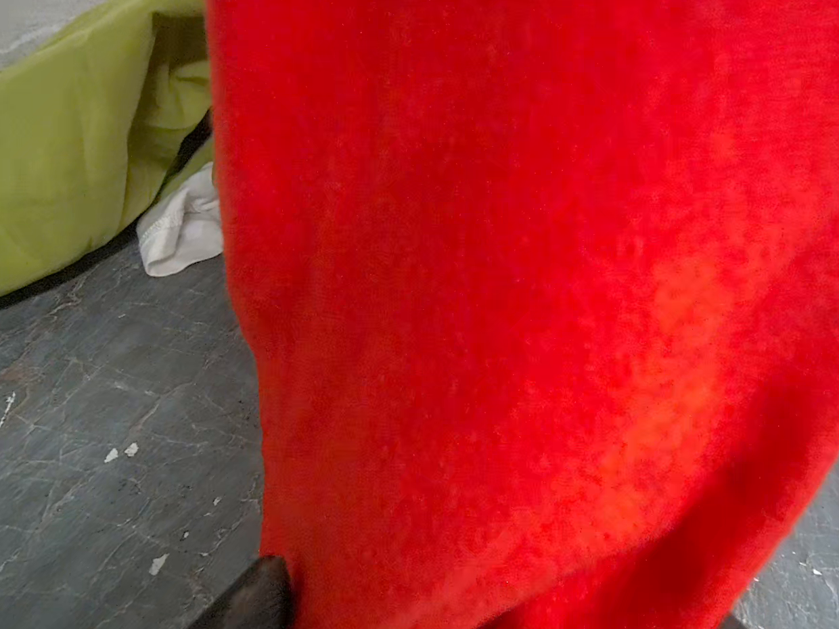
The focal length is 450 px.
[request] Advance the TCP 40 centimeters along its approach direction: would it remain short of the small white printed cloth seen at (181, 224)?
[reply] no
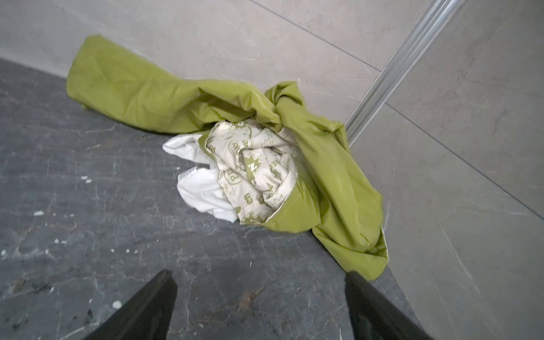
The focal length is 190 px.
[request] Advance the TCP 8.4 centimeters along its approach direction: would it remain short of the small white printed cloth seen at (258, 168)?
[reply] yes
